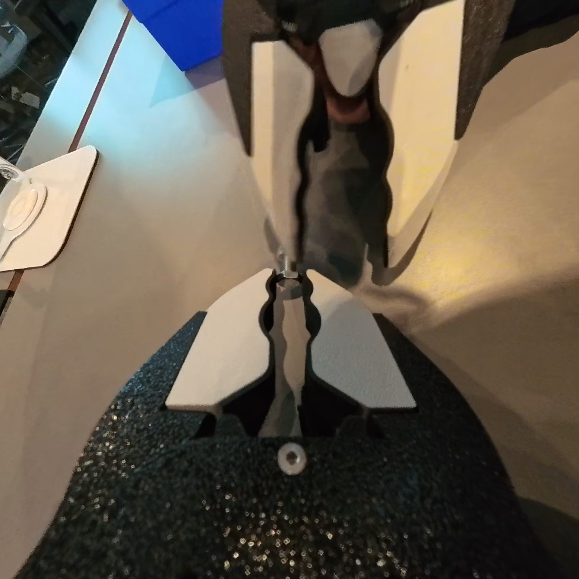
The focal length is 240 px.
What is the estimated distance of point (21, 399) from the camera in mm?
218

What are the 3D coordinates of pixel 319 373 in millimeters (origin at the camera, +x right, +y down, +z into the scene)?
(9, 25, 72)

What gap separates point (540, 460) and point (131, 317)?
25.3 cm

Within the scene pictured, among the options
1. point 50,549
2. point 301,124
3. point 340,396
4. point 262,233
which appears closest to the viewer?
point 50,549

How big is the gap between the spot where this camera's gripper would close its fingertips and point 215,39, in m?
0.29

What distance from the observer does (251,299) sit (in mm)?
103

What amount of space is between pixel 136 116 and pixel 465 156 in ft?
1.19

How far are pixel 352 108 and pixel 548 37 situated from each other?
124mm

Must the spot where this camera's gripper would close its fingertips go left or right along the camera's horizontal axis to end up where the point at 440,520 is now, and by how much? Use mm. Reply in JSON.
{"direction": "right", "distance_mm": 26}

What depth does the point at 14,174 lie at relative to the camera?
34.2 cm

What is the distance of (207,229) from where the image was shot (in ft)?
0.65

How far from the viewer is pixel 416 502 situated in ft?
0.14

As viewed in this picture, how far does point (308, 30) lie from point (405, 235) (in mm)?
90

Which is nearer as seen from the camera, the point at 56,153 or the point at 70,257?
the point at 70,257

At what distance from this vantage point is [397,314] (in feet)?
0.42

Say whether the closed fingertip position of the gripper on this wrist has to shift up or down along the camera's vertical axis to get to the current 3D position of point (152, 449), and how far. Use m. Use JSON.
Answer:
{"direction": "down", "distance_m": 0.045}

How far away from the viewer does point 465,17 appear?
7.9cm

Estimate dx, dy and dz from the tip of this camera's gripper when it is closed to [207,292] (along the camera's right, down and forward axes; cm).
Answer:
(-6.1, 1.2, 3.4)

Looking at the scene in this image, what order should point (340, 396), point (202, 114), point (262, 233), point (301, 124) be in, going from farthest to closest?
point (202, 114)
point (262, 233)
point (301, 124)
point (340, 396)

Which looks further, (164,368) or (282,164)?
(282,164)

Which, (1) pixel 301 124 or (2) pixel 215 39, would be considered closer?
(1) pixel 301 124

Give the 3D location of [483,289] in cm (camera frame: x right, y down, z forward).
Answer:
(9.4, 0.0, 11.7)

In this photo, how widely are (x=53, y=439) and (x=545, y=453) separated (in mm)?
301

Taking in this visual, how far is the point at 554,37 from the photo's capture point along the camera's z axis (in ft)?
0.46

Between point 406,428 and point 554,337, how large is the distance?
9.5cm

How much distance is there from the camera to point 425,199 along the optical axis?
0.329 feet

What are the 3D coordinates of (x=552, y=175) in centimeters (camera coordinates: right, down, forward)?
(13.1, -5.7, 12.1)
